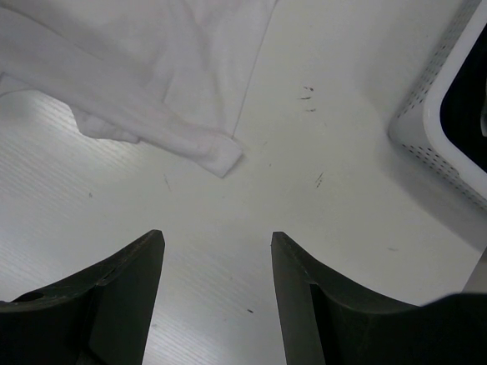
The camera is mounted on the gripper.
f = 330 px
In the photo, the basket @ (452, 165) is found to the right of the gripper.
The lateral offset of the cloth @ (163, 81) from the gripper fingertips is 5.9 centimeters to the left.
